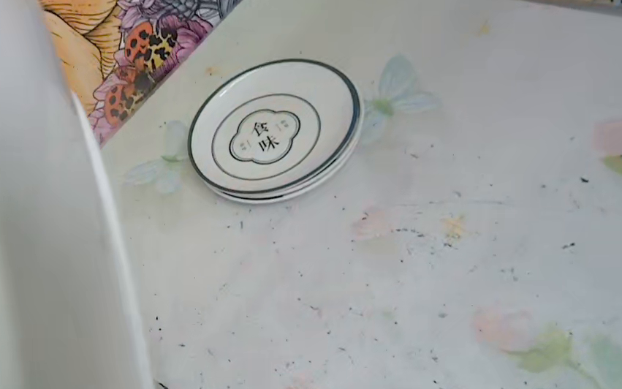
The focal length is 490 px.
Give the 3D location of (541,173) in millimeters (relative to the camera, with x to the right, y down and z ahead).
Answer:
(179, -13, 499)

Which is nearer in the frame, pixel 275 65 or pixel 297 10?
pixel 275 65

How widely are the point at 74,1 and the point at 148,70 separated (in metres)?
0.147

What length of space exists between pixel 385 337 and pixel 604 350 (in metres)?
0.134

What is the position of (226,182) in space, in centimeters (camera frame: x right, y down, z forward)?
(-8.9, -1.3, 52.2)

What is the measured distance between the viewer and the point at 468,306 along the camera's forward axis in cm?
43.9

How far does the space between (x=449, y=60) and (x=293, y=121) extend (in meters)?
0.165

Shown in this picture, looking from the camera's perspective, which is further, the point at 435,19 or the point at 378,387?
the point at 435,19

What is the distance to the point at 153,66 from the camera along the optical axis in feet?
2.303

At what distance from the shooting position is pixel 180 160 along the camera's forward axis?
1.961 ft

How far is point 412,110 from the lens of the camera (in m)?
0.569

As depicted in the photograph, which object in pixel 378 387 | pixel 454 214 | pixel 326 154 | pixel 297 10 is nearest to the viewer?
pixel 378 387

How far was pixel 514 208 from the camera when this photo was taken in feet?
1.587

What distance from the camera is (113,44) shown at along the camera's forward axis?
636mm

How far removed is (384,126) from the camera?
0.565 metres

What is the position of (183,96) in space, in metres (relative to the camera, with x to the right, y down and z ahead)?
(-0.172, -0.126, 0.664)

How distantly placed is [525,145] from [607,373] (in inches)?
7.56

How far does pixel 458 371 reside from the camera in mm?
411

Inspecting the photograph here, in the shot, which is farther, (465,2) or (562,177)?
(465,2)

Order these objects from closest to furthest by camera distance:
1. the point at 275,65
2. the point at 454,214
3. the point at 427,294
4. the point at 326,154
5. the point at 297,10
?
the point at 427,294 → the point at 454,214 → the point at 326,154 → the point at 275,65 → the point at 297,10

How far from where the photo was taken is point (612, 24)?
0.579 metres

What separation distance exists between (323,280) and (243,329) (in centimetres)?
8.3

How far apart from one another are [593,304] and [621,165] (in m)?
0.118
